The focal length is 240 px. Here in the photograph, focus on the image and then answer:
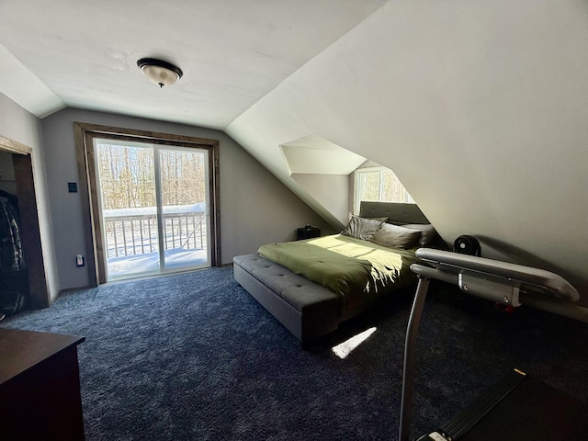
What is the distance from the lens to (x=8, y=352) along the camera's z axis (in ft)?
2.87

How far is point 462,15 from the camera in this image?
1132 mm

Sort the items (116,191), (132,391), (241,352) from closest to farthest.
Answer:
(132,391) → (241,352) → (116,191)

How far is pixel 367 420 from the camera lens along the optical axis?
1435mm

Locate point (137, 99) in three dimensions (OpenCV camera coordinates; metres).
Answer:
(-1.72, -1.33, 2.69)

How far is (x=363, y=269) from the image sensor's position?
2.47m

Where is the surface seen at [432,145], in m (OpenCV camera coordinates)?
(1.08, -0.58, 1.90)

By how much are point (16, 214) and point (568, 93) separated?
14.6ft

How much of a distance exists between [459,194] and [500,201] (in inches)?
11.6

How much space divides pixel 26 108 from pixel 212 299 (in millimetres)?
2783

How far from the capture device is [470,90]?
4.56ft

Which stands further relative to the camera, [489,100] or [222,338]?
[222,338]

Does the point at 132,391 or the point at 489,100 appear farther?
the point at 132,391

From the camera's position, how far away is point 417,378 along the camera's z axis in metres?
1.77

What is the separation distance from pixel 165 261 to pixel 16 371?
3.37 metres

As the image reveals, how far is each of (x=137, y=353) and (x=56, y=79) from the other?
2508 mm

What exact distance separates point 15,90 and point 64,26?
4.26ft

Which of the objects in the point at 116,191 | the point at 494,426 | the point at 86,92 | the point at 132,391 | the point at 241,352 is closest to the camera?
the point at 494,426

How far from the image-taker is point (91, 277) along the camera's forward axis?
3258 millimetres

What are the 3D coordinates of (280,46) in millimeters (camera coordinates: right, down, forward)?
(-90, -1182, 1660)

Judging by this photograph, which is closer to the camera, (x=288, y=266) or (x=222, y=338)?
(x=222, y=338)

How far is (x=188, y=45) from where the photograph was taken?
1650 millimetres

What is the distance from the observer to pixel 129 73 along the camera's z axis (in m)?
2.05
